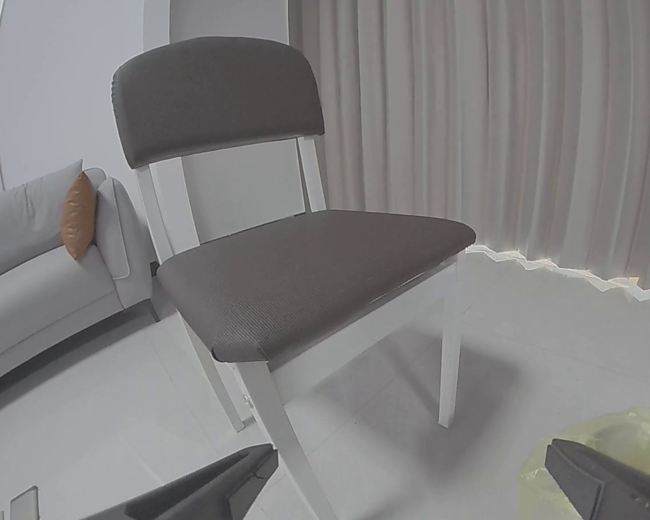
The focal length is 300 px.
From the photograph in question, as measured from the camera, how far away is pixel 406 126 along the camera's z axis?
5.386ft

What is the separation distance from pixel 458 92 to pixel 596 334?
130.9 centimetres

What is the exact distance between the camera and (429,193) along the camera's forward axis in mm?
1624

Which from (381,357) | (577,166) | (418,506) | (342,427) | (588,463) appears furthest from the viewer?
(577,166)

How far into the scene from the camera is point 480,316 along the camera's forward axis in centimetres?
91.5

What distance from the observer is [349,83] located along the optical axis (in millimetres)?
1857

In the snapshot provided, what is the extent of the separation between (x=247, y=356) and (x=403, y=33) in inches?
75.98

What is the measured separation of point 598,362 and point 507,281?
0.584m

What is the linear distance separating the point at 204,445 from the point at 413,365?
22.91 inches

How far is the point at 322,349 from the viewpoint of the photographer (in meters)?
0.275

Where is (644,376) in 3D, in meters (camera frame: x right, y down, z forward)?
(0.867, 0.302, 0.465)

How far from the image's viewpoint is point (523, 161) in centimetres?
119.4

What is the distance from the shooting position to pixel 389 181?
1838 millimetres

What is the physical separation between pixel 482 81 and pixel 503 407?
1.490m

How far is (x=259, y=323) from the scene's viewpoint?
0.230 meters

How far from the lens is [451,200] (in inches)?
60.75

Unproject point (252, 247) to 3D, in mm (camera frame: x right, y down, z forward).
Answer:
(-106, -19, 440)

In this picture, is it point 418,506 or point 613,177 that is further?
point 613,177

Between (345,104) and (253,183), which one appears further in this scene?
(253,183)

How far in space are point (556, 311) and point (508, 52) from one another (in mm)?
1204

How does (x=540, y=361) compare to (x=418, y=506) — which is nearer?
(x=418, y=506)

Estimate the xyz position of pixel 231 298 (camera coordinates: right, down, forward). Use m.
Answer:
(-0.088, 0.034, 0.279)

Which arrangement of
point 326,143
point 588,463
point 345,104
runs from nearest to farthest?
1. point 588,463
2. point 345,104
3. point 326,143
